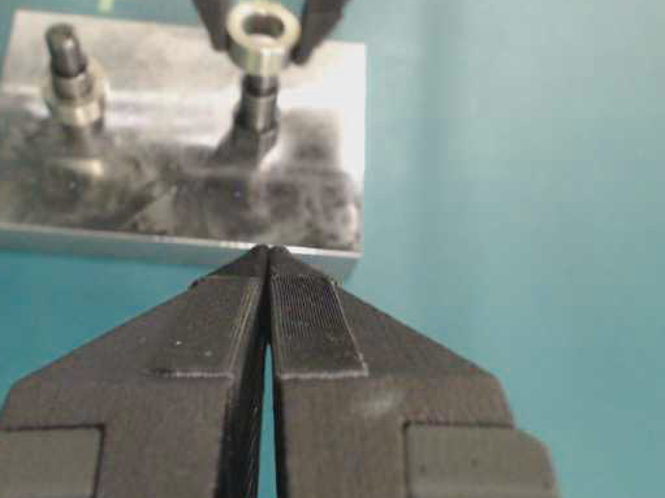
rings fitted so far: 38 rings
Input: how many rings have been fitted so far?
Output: 38 rings have been fitted so far.
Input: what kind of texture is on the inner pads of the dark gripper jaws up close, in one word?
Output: ridged
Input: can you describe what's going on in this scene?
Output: a dark gripper with pointed jaws is in the foreground, over a teal surface. beyond it is a shiny metal plate with two upright pegs, one with a ring around it. another dark gripper at the top is holding a second ring by the top of the other peg.
Input: Depth estimate for the point near x=257, y=107, please.
Output: About 302 millimeters.
